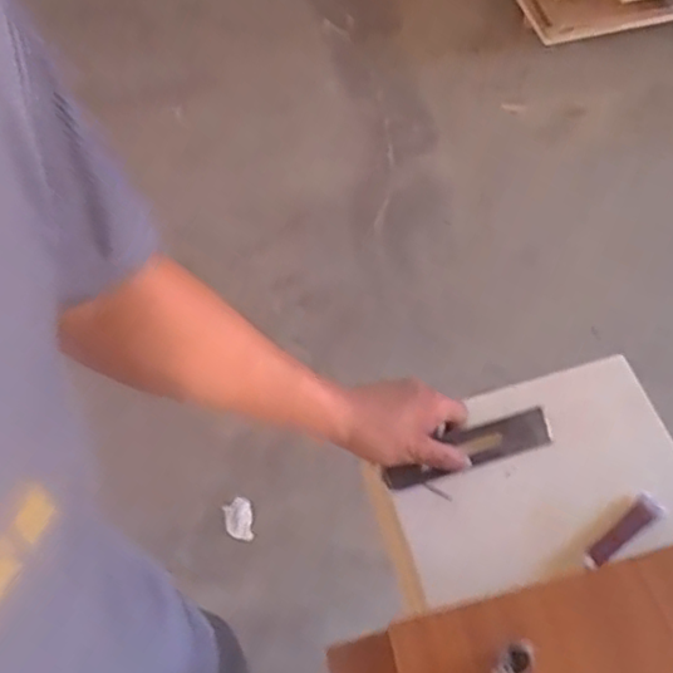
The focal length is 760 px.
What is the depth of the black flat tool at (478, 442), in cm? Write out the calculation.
Opposite edges: (381, 475), (546, 422)
True span across the view ≈ 15.9 cm
Apparent span = √((546 − 381)² + (475 − 422)²) = 173 px
Distance = focal length × true span / apparent span = 760 × 15.9 / 173 = 69.8 cm
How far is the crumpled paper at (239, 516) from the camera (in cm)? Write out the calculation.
Opposite edges: (237, 496), (244, 542)
True span across the view ≈ 9.2 cm
Apparent span = √((244 − 237)² + (542 − 496)²) = 47 px
Distance = focal length × true span / apparent span = 760 × 9.2 / 47 = 148.8 cm
